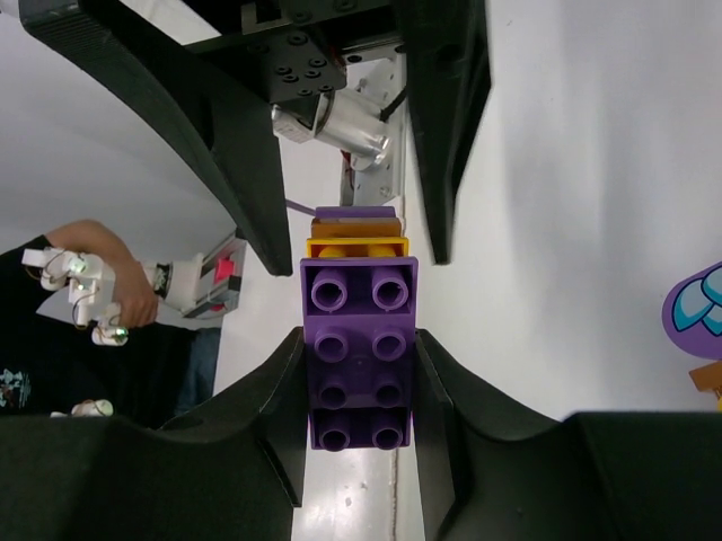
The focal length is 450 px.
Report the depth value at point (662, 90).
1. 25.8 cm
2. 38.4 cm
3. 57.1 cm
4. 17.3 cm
1
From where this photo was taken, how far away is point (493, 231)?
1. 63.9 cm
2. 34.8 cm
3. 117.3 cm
2
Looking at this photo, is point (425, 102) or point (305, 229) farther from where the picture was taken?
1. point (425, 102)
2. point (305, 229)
2
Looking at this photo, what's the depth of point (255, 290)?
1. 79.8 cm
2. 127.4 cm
1
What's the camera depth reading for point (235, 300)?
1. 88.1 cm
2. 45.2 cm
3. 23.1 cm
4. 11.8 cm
1
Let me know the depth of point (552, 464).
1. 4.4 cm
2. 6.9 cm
1
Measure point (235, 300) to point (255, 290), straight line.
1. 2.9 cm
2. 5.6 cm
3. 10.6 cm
3
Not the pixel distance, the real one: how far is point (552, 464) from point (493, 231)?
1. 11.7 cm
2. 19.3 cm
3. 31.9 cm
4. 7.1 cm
3
